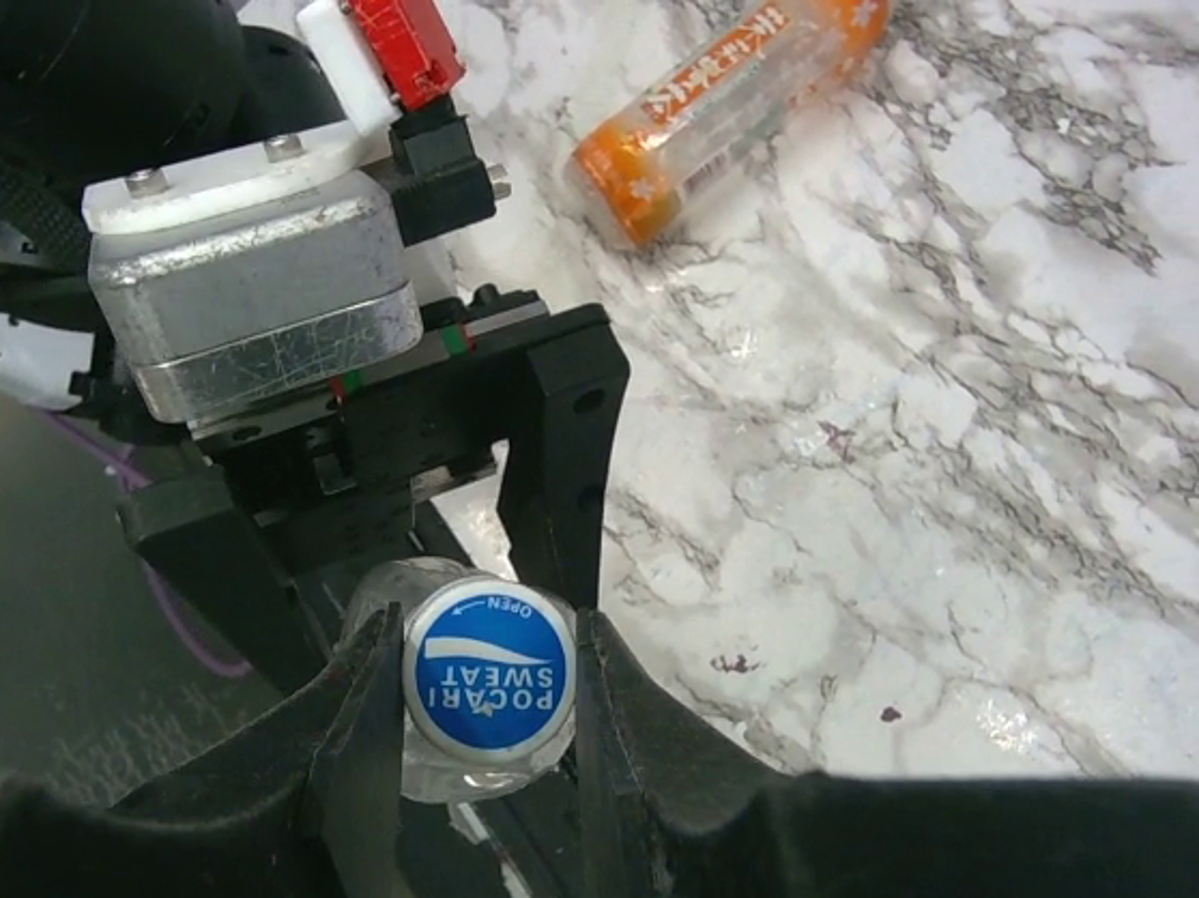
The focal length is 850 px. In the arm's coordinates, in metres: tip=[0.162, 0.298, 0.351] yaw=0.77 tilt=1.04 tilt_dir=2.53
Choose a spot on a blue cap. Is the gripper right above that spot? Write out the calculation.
Blue cap: pixel (490, 645)
Spot straight below the gripper: (500, 632)
Error right in the image: about 0.004 m
Error up in the image: about -0.002 m
Image right, in the arm's axes = (cos(yaw), sin(yaw)) = (cos(0.77), sin(0.77)) = (0.718, 0.696)
Image up, in the arm's axes = (-sin(yaw), cos(yaw)) = (-0.696, 0.718)
Move = error right * image right + error up * image up = 0.004 * (0.718, 0.696) + (-0.002) * (-0.696, 0.718) = (0.004, 0.001) m
Goal = tip + move = (0.162, 0.298) + (0.004, 0.001) = (0.166, 0.299) m
Length of the move = sqrt(0.004^2 + 0.001^2) = 0.004 m
Lined up (within 0.02 m)? 0.004 < 0.02, so yes
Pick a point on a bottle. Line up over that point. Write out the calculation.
Bottle: pixel (701, 119)
Spot straight below the gripper: (500, 632)
Error right in the image: about 0.013 m
Error up in the image: about 0.268 m
Image right, in the arm's axes = (cos(yaw), sin(yaw)) = (cos(0.77), sin(0.77)) = (0.718, 0.696)
Image up, in the arm's axes = (-sin(yaw), cos(yaw)) = (-0.696, 0.718)
Move = error right * image right + error up * image up = 0.013 * (0.718, 0.696) + 0.268 * (-0.696, 0.718) = (-0.177, 0.201) m
Goal = tip + move = (0.162, 0.298) + (-0.177, 0.201) = (-0.015, 0.499) m
Length of the move = sqrt((-0.177)^2 + 0.201^2) = 0.268 m
Lined up before moving (within 0.02 m)? 0.268 >= 0.02, so no
